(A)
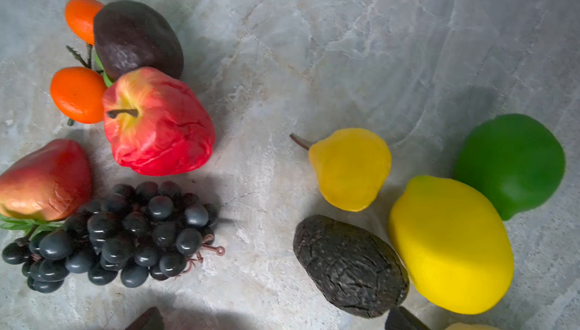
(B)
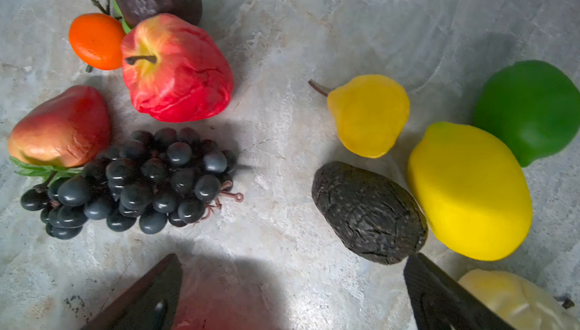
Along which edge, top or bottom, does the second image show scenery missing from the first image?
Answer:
bottom
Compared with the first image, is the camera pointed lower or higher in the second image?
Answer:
lower
